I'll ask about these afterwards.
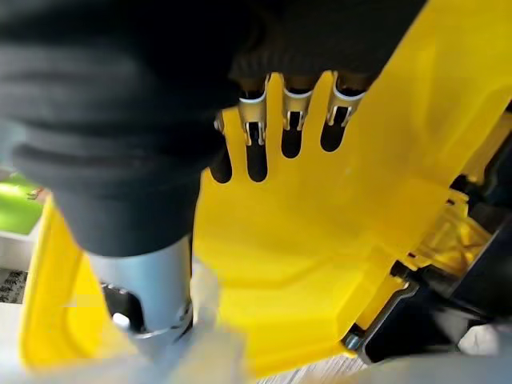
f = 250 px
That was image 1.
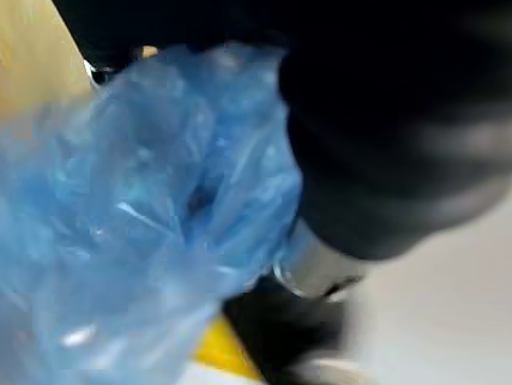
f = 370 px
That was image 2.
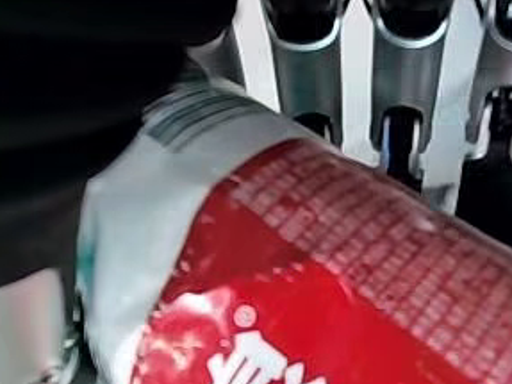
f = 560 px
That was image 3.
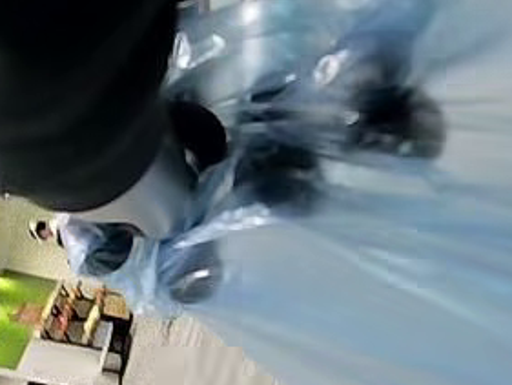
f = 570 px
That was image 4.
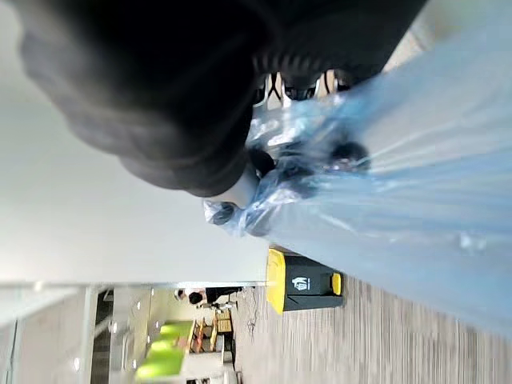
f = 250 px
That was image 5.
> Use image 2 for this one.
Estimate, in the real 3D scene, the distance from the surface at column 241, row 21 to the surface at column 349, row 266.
62 mm.
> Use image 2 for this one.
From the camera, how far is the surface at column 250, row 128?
99 mm.
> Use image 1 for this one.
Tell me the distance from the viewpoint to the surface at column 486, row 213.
219 mm.
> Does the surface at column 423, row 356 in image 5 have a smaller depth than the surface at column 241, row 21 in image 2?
No.
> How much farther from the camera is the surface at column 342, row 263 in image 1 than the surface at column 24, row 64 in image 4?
194 mm.
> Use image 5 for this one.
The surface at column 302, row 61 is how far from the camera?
71 mm.
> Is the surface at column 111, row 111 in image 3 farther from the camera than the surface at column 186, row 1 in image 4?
No.
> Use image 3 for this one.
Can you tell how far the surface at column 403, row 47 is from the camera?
118 mm.
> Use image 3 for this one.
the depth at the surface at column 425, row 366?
69 mm.
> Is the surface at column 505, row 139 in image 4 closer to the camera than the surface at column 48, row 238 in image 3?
No.
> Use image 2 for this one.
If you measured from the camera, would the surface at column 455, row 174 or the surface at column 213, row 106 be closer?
The surface at column 455, row 174.
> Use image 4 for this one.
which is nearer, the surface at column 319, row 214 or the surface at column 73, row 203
The surface at column 73, row 203.
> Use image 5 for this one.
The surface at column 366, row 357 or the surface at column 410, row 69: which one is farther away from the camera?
The surface at column 366, row 357.
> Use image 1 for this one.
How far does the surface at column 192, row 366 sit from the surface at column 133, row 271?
65 mm.
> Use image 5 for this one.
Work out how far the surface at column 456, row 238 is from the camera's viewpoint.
79 mm.
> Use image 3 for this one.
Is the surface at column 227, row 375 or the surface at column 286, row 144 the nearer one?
The surface at column 227, row 375.
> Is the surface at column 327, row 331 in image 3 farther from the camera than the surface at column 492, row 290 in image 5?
No.
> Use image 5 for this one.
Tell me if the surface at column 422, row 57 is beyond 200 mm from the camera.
No.
